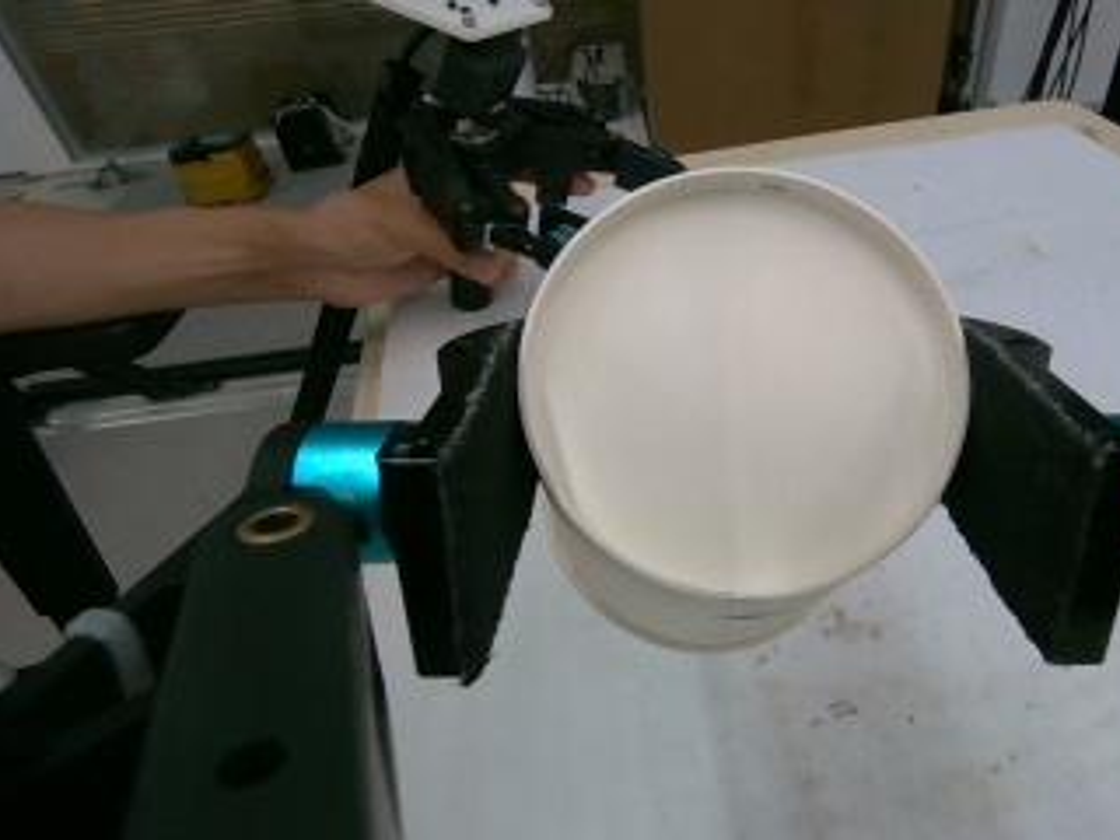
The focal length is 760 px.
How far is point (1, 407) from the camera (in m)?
0.427
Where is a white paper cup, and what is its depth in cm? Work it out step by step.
Pixel: (743, 369)
Opposite edges: (598, 217), (860, 572)
Size in the image = sqrt((860 - 598)^2 + (572 - 217)^2) = 441 px
Physical size: about 5.5 cm
Depth = focal length * physical size / size in the image = 760 * 5.5 / 441 = 9.5 cm
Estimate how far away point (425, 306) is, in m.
0.452
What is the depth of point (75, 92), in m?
2.394
